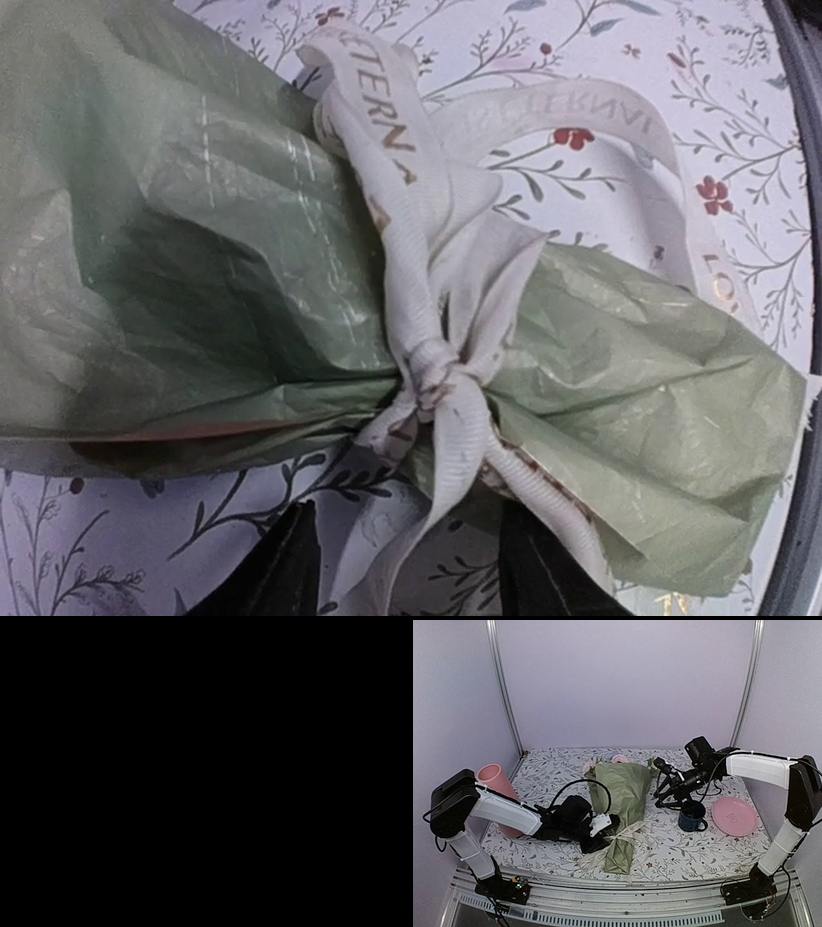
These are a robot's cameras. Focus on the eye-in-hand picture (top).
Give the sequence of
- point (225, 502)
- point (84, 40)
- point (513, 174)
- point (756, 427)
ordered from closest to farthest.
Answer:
1. point (84, 40)
2. point (756, 427)
3. point (225, 502)
4. point (513, 174)

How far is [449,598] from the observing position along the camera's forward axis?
10.5 cm

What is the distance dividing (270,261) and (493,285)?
43 mm

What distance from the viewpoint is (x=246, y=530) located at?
0.111 meters

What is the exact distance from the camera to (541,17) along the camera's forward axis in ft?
0.553

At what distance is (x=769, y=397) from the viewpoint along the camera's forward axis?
0.290 feet

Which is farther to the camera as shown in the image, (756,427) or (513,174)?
(513,174)

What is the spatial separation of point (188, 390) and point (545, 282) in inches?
3.27

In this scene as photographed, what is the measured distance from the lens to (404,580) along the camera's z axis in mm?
107

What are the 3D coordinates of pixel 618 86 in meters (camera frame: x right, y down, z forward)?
(0.076, -0.080, 0.133)

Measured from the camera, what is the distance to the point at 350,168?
0.085m

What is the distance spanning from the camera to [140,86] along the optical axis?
7.1cm

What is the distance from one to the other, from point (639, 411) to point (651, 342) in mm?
15

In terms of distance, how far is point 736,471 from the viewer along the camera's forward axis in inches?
3.25

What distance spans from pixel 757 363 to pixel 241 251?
127mm

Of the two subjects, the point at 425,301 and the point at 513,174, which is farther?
the point at 513,174

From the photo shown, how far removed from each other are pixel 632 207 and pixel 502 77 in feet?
0.237

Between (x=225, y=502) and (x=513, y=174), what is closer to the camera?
(x=225, y=502)

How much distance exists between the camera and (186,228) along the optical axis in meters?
0.076

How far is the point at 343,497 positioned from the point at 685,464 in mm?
90

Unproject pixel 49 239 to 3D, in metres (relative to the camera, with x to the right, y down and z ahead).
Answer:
(-0.078, -0.015, 0.072)

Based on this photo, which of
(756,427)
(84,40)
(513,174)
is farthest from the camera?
(513,174)

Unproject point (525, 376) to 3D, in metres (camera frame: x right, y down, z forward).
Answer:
(0.022, 0.013, 0.082)
